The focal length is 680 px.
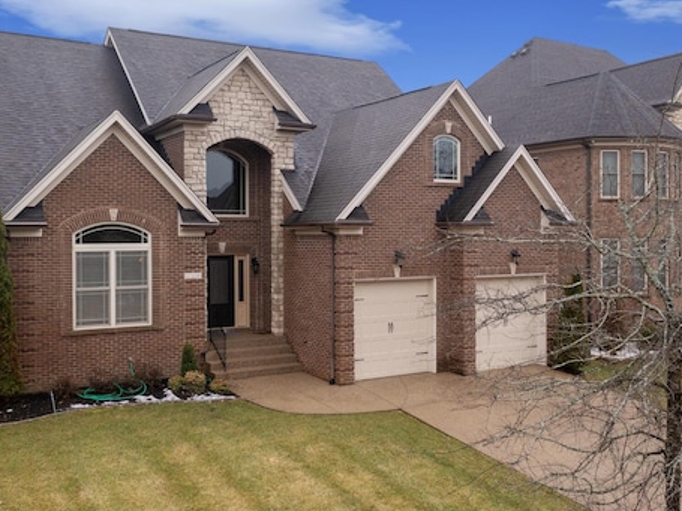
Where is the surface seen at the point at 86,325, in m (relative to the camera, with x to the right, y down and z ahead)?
(-5.78, 1.60, 15.49)

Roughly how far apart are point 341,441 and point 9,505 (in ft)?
17.9

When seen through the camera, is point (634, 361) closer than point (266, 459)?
Yes

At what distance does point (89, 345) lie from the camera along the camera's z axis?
15419 millimetres

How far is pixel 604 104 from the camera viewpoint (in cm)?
2389

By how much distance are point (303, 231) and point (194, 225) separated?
3092mm

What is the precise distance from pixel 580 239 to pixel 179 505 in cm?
653

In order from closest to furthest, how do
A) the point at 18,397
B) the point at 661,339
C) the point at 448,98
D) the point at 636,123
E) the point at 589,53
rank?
the point at 661,339
the point at 18,397
the point at 448,98
the point at 636,123
the point at 589,53

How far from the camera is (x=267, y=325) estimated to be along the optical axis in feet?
64.4

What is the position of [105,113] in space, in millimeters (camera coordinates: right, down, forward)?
(-6592, -3988, 19174)

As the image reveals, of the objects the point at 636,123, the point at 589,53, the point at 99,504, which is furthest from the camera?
the point at 589,53

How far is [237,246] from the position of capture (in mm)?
19580

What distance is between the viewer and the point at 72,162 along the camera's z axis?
14.9 m

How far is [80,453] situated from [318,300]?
7.44 metres

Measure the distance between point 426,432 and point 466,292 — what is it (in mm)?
5333

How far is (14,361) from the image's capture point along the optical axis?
13.8 m

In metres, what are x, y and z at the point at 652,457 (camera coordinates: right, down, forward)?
(5.02, 3.26, 11.04)

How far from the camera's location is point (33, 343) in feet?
48.4

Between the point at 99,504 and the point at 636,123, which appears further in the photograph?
the point at 636,123

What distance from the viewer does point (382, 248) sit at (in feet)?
57.0

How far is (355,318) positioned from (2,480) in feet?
29.7

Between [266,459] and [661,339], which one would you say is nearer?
[661,339]

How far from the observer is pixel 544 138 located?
24.5 meters
